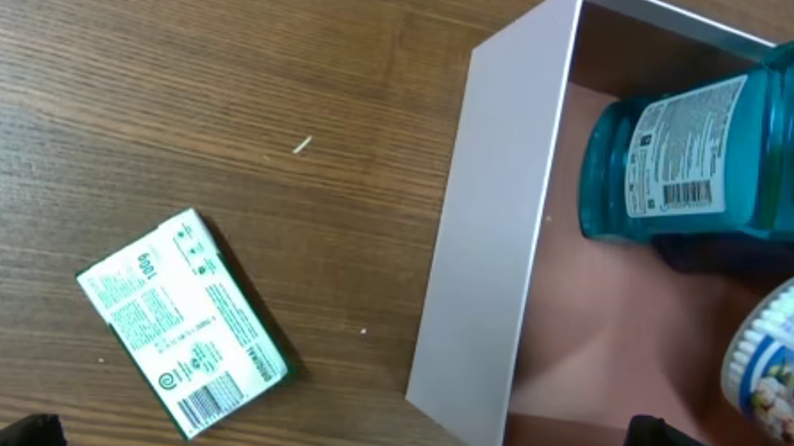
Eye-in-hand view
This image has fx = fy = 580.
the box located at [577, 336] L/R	right
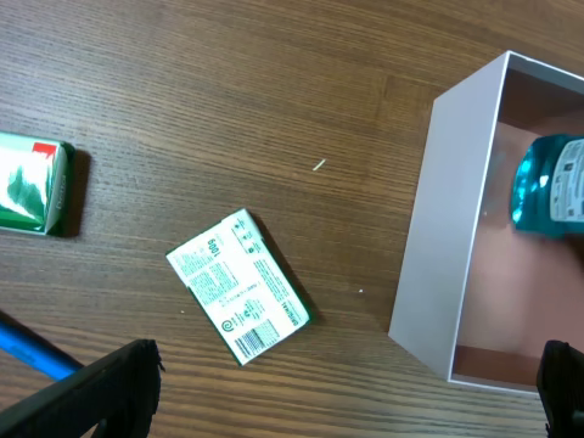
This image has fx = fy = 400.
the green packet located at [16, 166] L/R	left
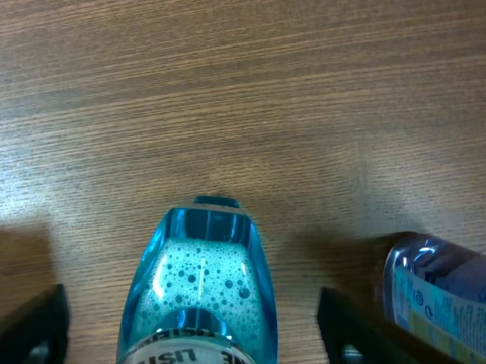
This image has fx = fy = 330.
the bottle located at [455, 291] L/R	right
